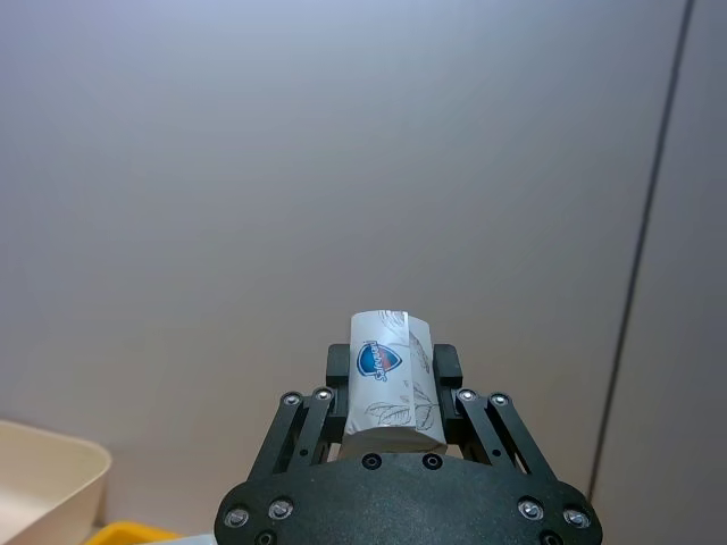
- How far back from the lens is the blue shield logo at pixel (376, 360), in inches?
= 6
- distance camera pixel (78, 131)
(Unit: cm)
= 47
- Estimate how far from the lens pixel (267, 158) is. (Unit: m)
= 0.43
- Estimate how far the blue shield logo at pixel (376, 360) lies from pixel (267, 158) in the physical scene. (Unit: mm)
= 325
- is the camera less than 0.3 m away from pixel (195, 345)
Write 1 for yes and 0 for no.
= 0
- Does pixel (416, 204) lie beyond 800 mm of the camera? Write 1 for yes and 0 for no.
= 0
